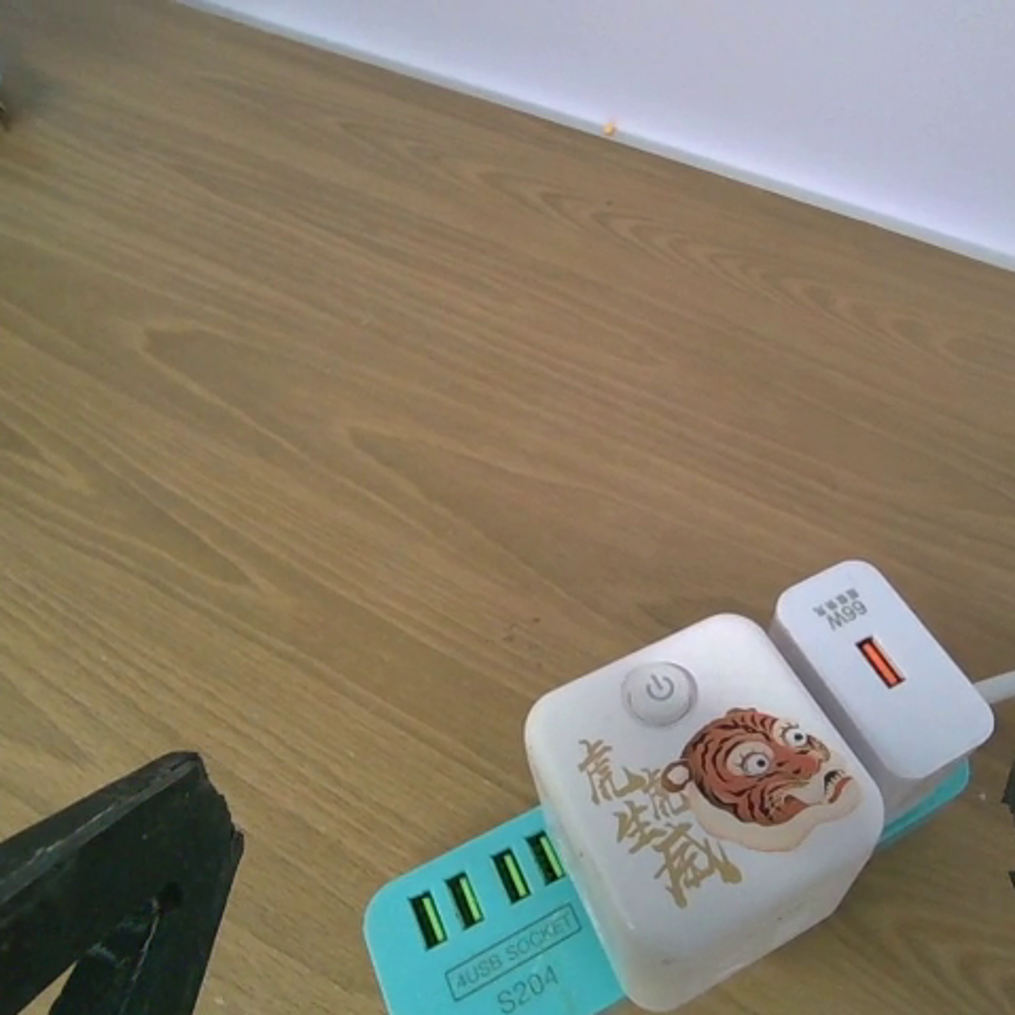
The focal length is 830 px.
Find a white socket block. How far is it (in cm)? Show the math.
Position in the image: (905, 708)
Endpoints: (819, 575), (946, 775)
Apparent span = sqrt((946 - 819)^2 + (775 - 575)^2) = 237 px
Real span ≈ 5.1 cm
Distance from the camera = focal length * real span / apparent span = 830 * 5.1 / 237 = 17.9 cm
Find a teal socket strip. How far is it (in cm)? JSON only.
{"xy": [482, 933], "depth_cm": 19.5}
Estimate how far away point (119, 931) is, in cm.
7.8
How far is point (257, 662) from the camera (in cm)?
26.6
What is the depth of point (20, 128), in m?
0.436
